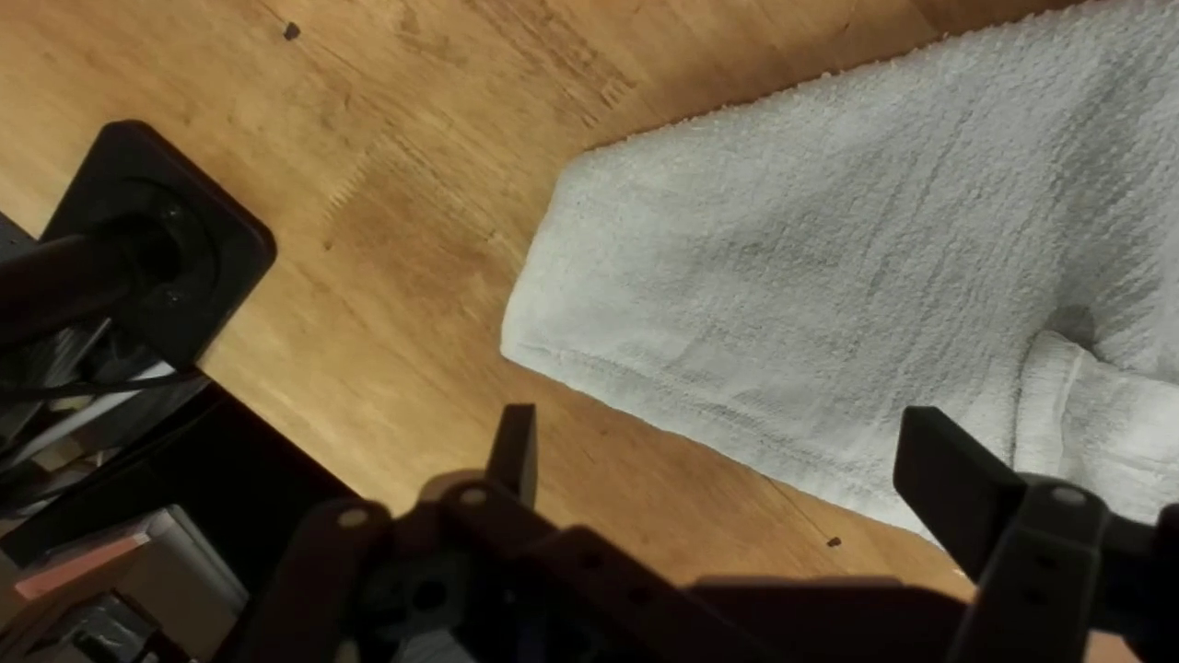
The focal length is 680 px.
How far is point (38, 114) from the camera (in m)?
0.263
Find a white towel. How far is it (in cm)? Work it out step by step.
Pixel: (812, 256)
Edge pixels: (840, 75), (840, 504)
Apparent size = 504 - 75 = 429 px
Real size ≈ 17.0 cm
Depth = focal length · real size / apparent size = 680 · 17.0 / 429 = 26.9 cm
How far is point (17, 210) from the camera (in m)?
0.280
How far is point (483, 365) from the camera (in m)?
0.279
